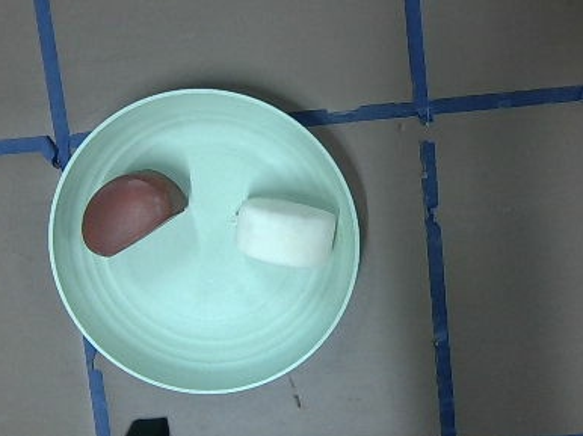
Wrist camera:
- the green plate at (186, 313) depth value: 48.0 centimeters
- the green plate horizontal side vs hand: left
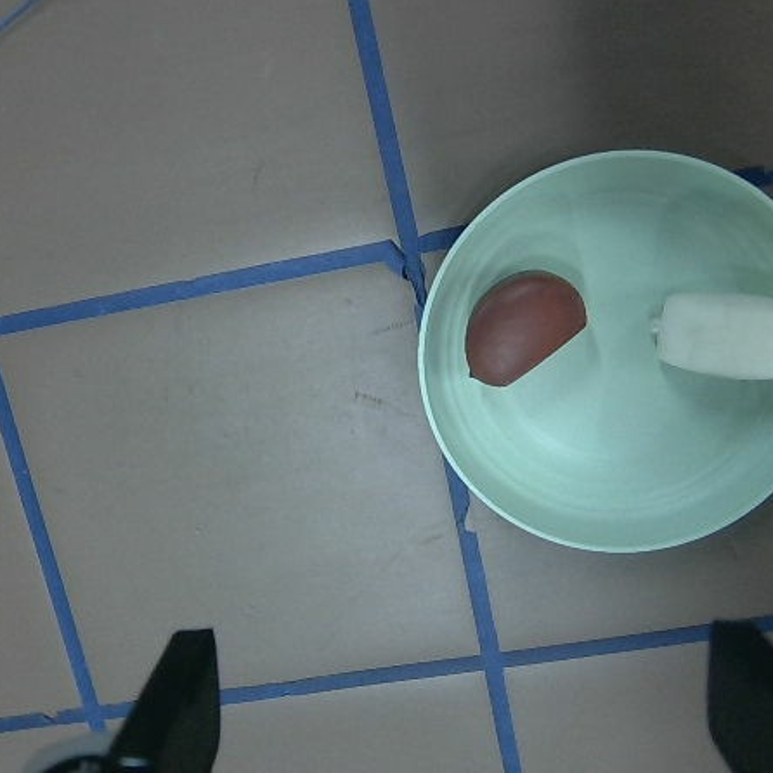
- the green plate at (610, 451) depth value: 42.2 centimeters
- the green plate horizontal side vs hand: right
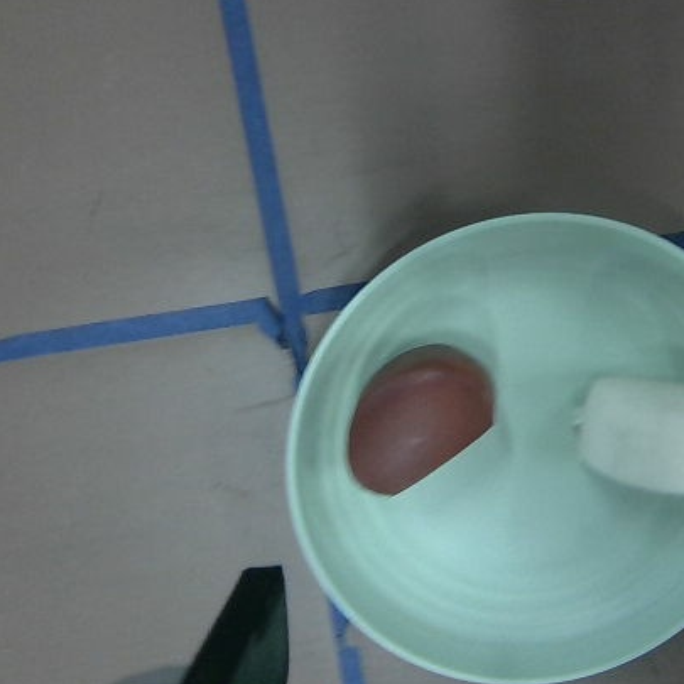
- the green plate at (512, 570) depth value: 34.8 centimeters
